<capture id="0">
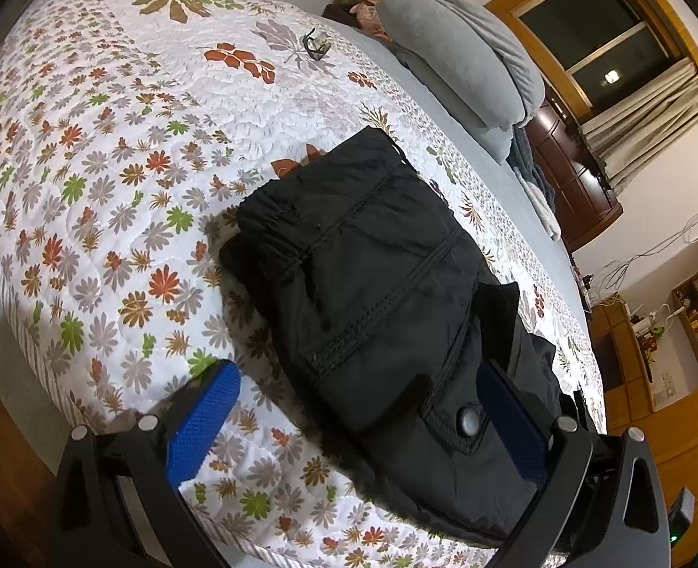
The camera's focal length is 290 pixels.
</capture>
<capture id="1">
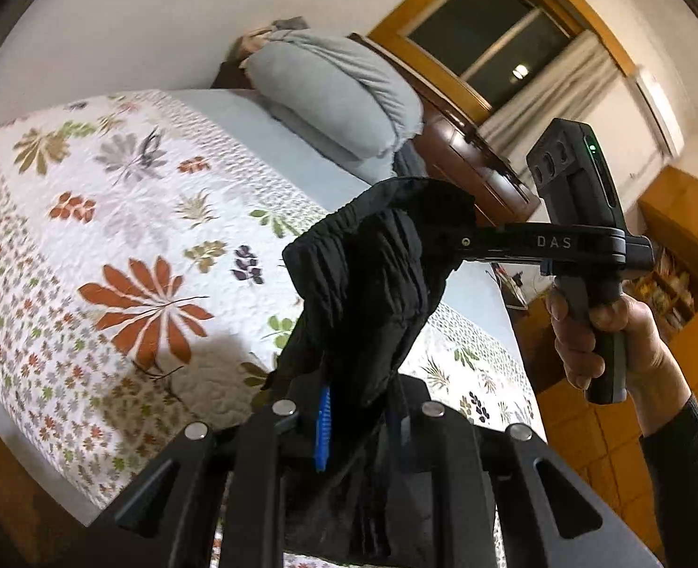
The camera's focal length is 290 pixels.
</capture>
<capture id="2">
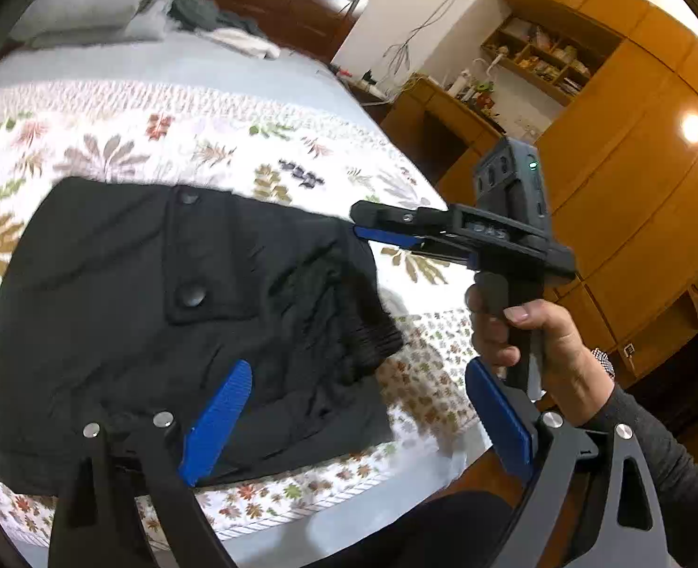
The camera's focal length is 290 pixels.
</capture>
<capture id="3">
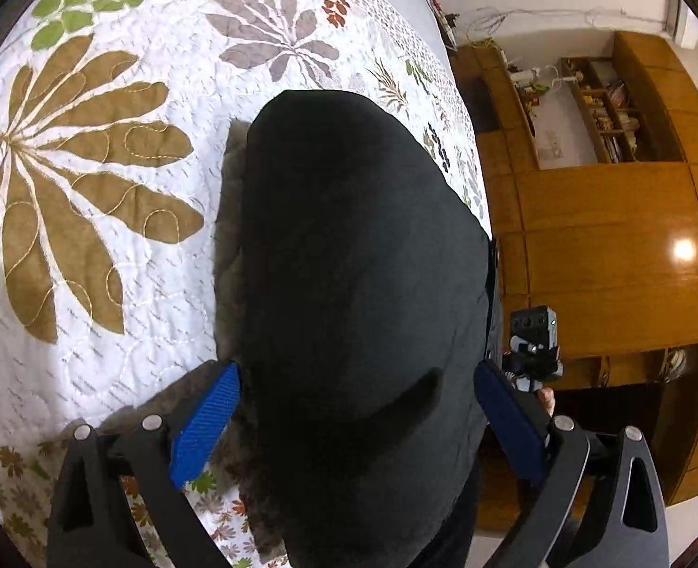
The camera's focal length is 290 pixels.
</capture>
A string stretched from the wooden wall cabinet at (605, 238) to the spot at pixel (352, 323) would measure 186.6 centimeters.
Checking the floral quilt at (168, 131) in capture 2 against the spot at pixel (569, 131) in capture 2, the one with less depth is the floral quilt at (168, 131) in capture 2.
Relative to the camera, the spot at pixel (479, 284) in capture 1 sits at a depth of 132.0 centimeters.
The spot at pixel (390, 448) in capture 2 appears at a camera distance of 23.5 centimeters.
